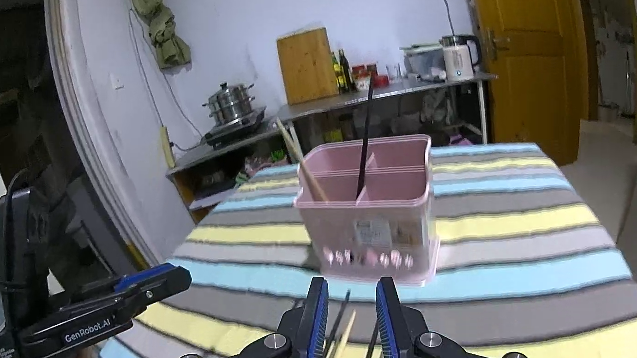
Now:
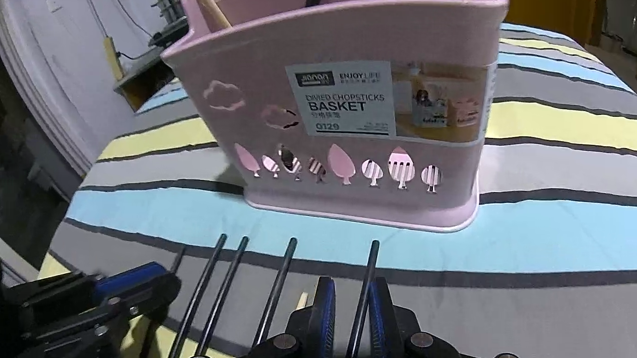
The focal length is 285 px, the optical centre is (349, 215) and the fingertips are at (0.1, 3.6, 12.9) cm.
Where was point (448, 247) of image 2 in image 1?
[418, 291]
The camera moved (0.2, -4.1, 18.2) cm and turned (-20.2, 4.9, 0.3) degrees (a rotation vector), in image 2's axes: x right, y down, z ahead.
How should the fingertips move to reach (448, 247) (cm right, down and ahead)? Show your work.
Same point in image 1: (418, 291)
Lens distortion: too large to triangulate
Depth by eye ≈ 13.3 cm
Right of the camera ≈ 4.9 cm
Down from the camera ≈ 1.6 cm
Offset = (right, down, depth) - fingertips = (4.9, 1.6, 13.3) - (0.1, 3.6, 12.9) = (4.8, -2.0, 0.4) cm
Between the fingers? no
